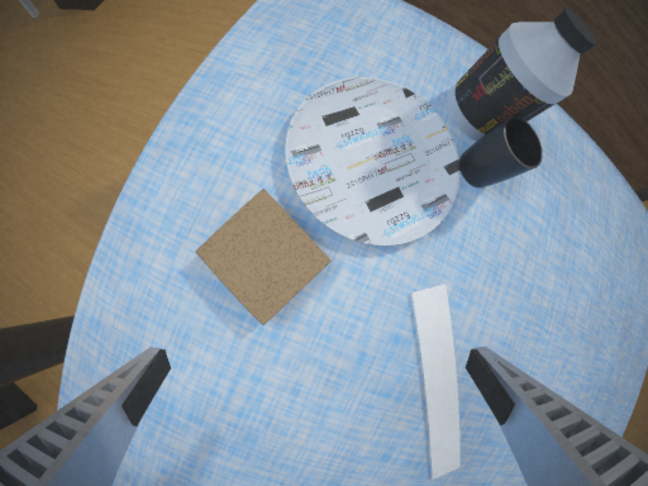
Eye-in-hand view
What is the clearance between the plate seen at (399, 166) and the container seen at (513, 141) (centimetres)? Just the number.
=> 0.7
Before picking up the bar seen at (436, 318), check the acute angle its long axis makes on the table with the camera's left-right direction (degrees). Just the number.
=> 79
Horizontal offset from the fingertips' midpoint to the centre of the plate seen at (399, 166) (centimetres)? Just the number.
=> 12.7
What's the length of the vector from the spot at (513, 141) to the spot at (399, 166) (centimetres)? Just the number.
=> 9.9
